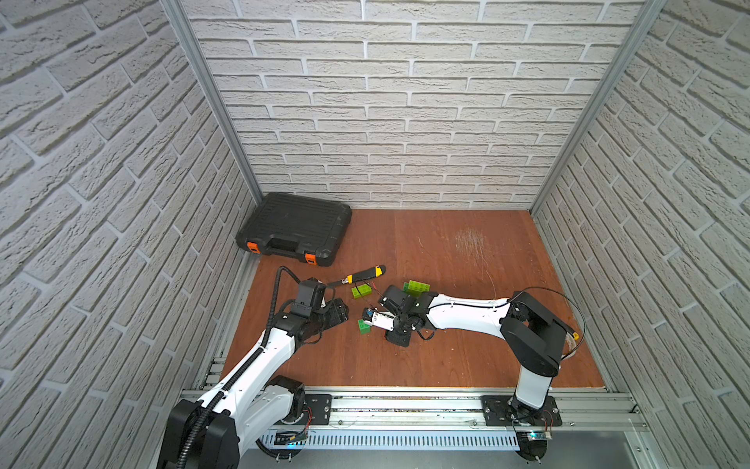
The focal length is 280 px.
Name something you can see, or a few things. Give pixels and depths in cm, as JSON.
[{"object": "black plastic tool case", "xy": [286, 224], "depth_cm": 107.9}]
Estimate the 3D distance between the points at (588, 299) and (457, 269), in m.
0.43
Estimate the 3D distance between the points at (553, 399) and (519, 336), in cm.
48.2
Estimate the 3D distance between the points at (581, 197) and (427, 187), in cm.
55.0
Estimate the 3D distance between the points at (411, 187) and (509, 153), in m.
0.40
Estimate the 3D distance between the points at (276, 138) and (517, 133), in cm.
85.9
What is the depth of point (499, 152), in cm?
106.4
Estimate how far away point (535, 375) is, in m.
0.51
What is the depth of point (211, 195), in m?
0.90
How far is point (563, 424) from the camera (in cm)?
74.7
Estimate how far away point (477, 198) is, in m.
1.23
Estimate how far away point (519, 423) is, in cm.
73.1
